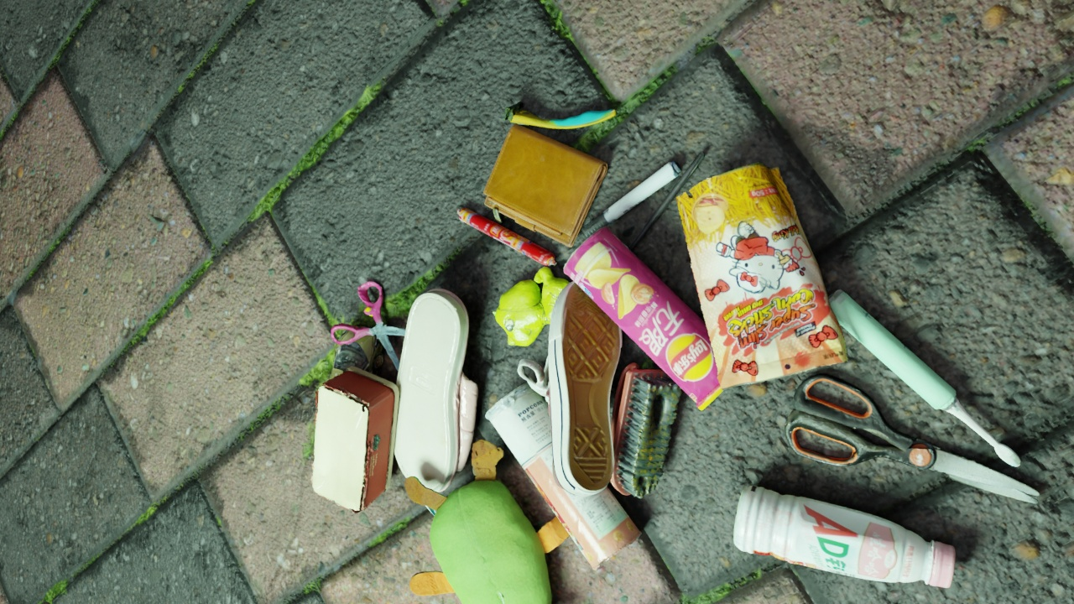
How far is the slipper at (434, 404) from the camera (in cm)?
96.9
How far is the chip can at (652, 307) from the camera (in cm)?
81.8
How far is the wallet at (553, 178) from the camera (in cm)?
90.2
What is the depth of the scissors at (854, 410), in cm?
74.2
